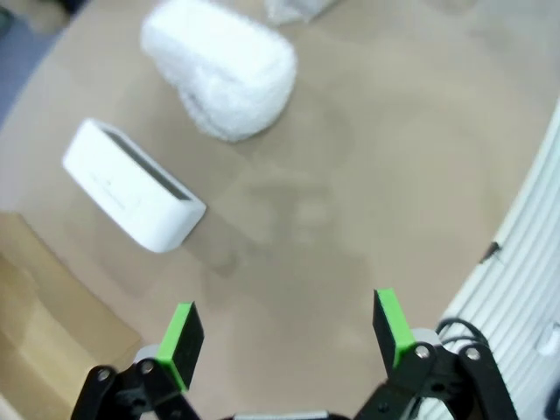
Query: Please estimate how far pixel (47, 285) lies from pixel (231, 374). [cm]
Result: 21.5 centimeters.
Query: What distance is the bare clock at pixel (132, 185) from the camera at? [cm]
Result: 23.5 centimeters.
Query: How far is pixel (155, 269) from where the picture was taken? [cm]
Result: 30.8 centimeters.
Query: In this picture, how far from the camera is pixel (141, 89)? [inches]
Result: 12.1 inches.
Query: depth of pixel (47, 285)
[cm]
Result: 25.6 centimeters.
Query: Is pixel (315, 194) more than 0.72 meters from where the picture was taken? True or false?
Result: False.
